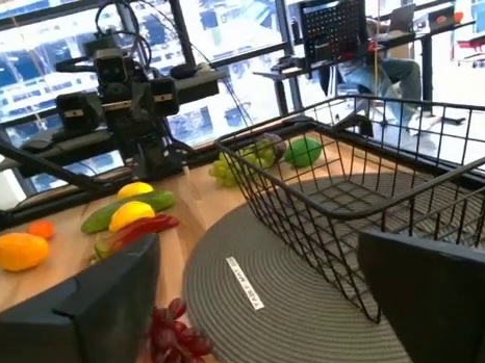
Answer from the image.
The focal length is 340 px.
1. In a list sorted by decreasing x-coordinate, would an object exactly at the image centre come after or before the yellow lemon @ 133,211?
before
2. Is the green fruit @ 304,150's center x pixel coordinate less than the yellow lemon's?
no
3. If the orange-yellow fruit @ 18,249 were knocked directly away from the green fruit @ 304,150, would it slide toward the left or right edge of the picture?
left
4. Which side should I shove the orange-yellow fruit @ 18,249 from, left or right, so it slides out of the frame across the more distant side edge?
left
5. With y measured upward from the image's bottom edge, is the y of the green fruit @ 304,150 greater than the y of the yellow lemon?
yes
6. If this image were a map with north pointing down, which of the green fruit @ 304,150 or the orange-yellow fruit @ 18,249 would lie further north?
the orange-yellow fruit
